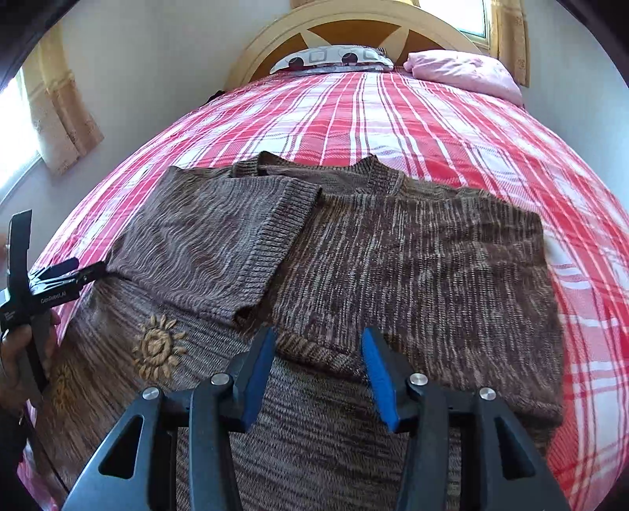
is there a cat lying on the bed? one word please no
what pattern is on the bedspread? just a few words red and white plaid
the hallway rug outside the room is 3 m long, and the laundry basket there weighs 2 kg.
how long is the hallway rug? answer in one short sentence the hallway rug is 3 m long.
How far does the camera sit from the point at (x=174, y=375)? 0.124 m.
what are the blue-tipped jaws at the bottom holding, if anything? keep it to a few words nothing, they're open
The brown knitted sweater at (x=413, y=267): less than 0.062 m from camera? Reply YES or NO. NO.
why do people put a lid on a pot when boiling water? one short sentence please a lid traps the heat so the water boils faster.
